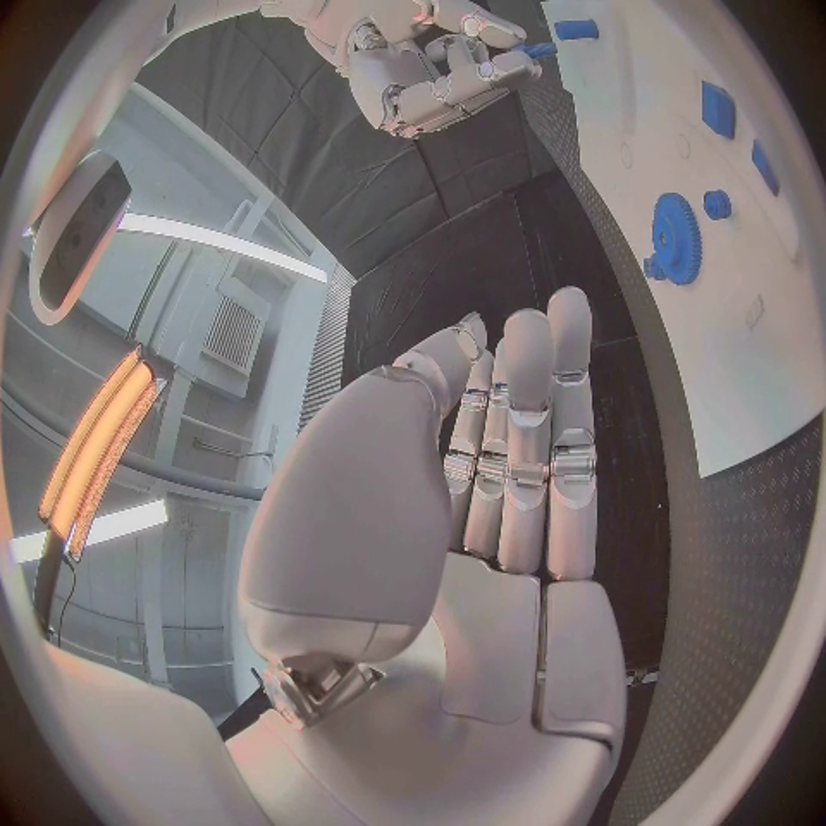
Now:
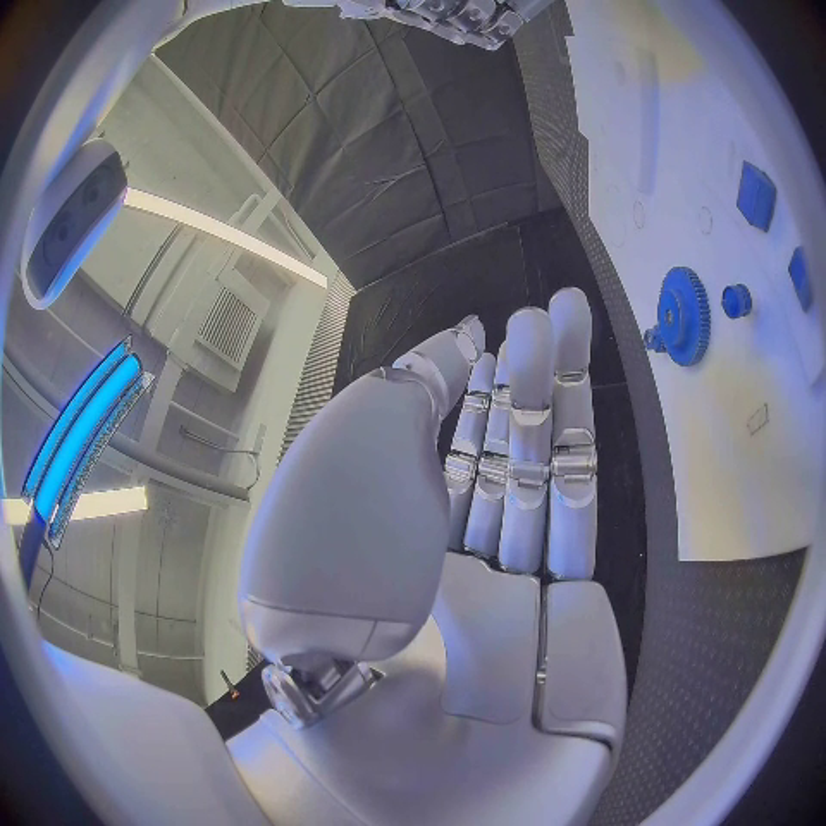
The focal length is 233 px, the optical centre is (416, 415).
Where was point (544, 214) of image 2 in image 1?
[538, 178]
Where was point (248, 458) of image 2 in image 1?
[263, 460]
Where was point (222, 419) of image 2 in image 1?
[235, 425]
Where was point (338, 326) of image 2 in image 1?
[341, 317]
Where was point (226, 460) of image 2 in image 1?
[241, 465]
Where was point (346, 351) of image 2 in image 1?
[352, 341]
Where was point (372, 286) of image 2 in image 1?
[372, 273]
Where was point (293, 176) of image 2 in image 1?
[284, 175]
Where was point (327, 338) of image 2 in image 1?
[331, 331]
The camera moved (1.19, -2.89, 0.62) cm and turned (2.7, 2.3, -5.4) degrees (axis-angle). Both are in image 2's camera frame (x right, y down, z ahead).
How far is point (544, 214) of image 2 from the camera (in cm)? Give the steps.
In image 1: (538, 178)
Lens distortion: too large to triangulate
Depth by eye ~ 97.9 cm
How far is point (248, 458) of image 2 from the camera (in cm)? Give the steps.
In image 1: (263, 460)
Lens distortion: too large to triangulate
Depth by eye ~ 159.0 cm
